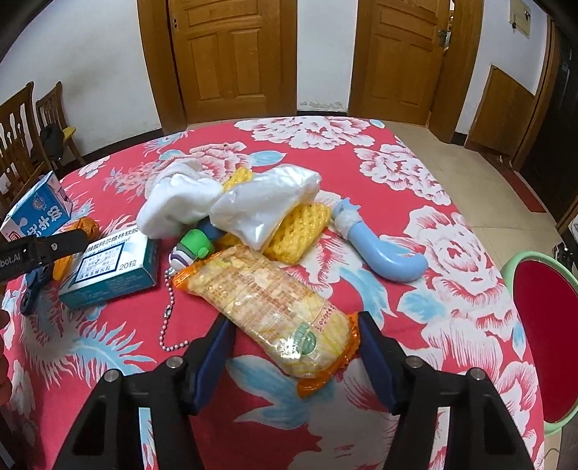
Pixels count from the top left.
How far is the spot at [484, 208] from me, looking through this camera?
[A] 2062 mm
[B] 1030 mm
[B]

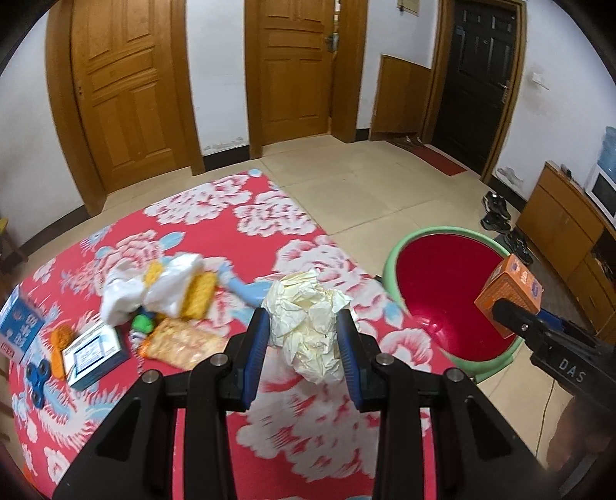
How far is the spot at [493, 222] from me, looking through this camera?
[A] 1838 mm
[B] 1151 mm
[B]

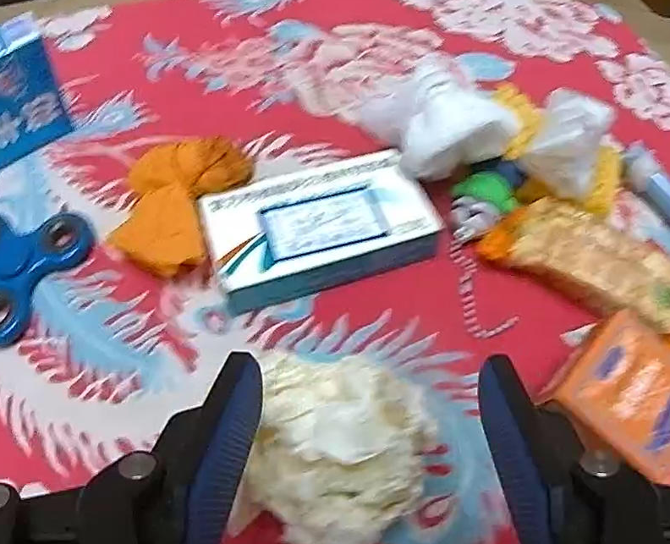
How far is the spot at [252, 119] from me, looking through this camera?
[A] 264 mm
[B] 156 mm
[A]

